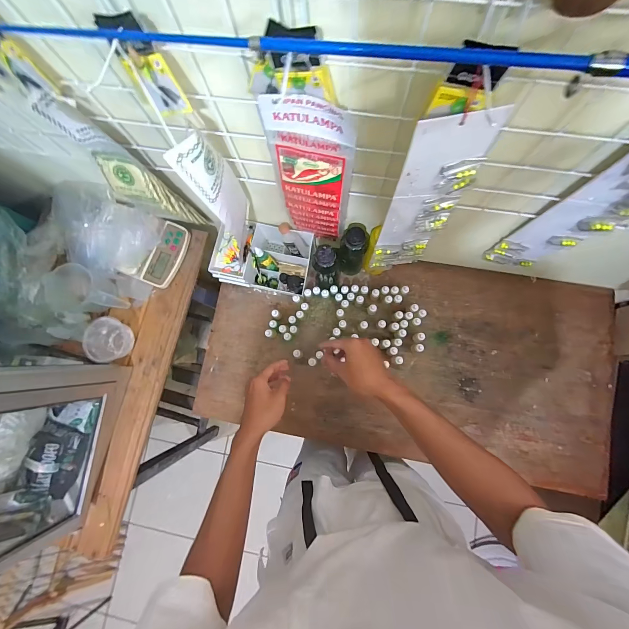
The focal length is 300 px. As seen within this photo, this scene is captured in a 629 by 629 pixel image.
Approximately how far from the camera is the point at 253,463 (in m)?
0.501

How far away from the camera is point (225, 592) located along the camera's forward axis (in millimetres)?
414

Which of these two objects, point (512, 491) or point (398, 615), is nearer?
point (398, 615)

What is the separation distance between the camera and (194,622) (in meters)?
0.317

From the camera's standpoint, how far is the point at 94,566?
136.5cm

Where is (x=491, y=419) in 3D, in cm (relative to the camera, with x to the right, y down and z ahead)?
(42.3, 25.1, 72.1)

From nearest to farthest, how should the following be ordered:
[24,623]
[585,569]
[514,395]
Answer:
[585,569] < [514,395] < [24,623]

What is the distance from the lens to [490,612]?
262 mm

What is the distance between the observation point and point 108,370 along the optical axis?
672mm

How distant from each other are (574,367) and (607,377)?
0.264ft

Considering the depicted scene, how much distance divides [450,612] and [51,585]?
1912 mm

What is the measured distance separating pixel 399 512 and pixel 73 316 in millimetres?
795

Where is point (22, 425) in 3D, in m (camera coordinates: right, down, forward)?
(-0.579, 0.220, 0.600)

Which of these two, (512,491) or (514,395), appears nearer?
(512,491)

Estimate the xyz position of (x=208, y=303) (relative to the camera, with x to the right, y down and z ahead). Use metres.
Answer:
(-0.311, -0.033, 0.887)

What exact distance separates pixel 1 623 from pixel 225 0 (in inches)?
79.81

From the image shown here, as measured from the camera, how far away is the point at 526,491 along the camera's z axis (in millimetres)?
393

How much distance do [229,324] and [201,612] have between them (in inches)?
22.47

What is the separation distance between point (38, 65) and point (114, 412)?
0.637 metres

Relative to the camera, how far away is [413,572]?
336 mm

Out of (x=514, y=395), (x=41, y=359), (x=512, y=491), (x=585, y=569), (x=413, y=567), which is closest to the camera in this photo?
(x=585, y=569)

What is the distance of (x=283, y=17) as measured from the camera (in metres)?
0.274

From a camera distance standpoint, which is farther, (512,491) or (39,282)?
(39,282)
